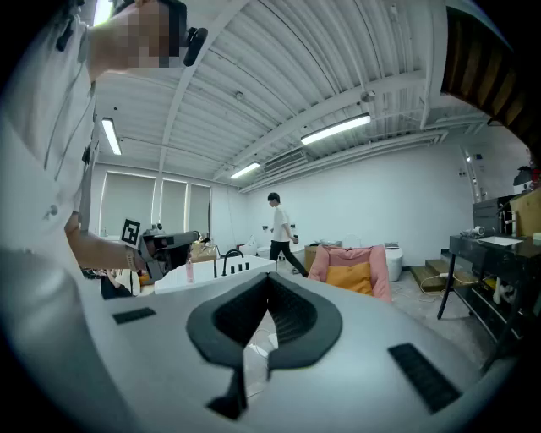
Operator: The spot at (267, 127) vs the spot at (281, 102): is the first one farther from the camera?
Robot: Yes.
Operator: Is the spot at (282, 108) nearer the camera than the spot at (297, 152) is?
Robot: Yes.
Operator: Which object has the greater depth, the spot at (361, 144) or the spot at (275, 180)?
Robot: That's the spot at (275, 180).
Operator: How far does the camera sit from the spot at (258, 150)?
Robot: Roughly 8.4 feet.
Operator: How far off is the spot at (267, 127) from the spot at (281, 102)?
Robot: Just about 2.0 feet.
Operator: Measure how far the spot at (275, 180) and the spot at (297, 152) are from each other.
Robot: It comes to 4.2 feet.
